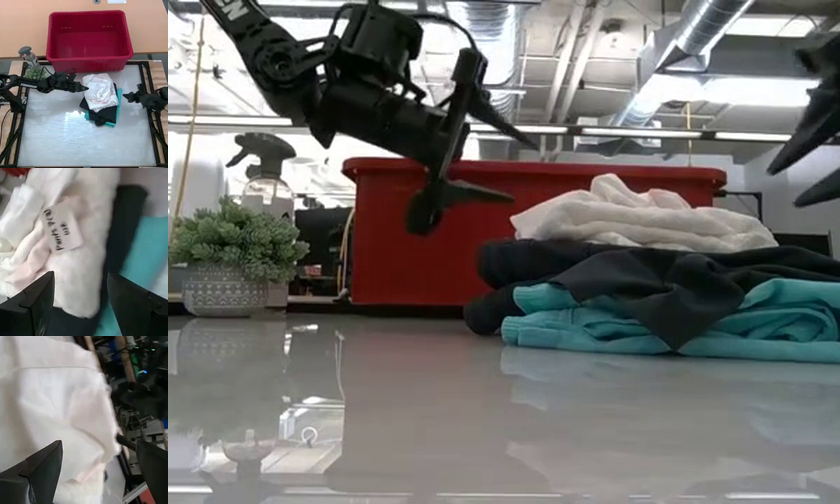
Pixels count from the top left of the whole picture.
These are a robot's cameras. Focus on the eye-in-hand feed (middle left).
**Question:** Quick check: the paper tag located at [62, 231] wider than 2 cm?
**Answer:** Yes

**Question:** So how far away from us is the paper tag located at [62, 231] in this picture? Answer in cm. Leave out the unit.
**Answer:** 18.0

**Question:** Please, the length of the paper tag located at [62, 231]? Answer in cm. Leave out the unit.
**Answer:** 5.7

